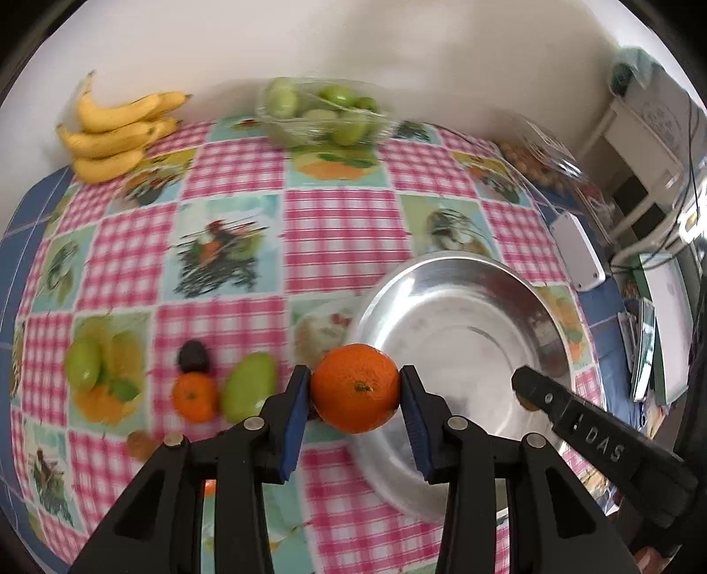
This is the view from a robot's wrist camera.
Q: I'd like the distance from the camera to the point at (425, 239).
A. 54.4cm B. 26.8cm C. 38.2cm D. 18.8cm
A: B.
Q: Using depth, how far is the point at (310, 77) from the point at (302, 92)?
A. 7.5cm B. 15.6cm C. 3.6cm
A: A.
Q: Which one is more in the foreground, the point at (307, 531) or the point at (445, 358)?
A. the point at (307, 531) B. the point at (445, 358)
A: A.
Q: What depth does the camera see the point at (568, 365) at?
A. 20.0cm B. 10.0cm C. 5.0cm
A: A.
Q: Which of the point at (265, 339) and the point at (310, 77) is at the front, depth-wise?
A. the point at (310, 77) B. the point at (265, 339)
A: B.
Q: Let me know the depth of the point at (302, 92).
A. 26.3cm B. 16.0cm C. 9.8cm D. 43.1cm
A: A.
